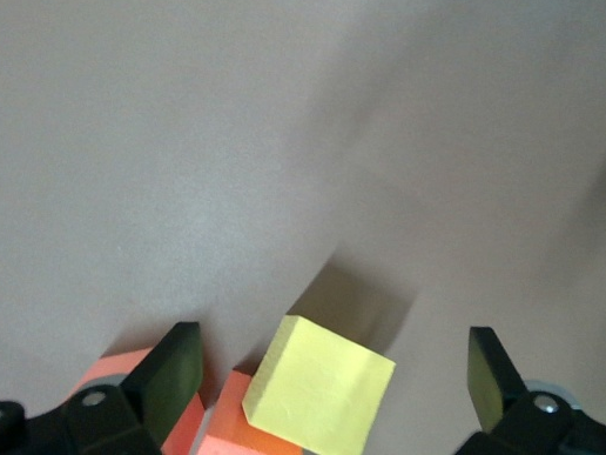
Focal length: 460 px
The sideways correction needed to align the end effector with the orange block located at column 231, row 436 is 6.8 cm left.
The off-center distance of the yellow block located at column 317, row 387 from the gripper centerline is 1.6 cm left.
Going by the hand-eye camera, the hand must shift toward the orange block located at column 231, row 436 down.
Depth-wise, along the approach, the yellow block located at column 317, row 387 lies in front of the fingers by 8.1 cm.
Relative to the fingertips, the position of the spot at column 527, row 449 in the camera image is lower.
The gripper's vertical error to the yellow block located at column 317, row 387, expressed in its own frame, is 6.1 cm down.
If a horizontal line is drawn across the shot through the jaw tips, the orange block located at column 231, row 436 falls below it.
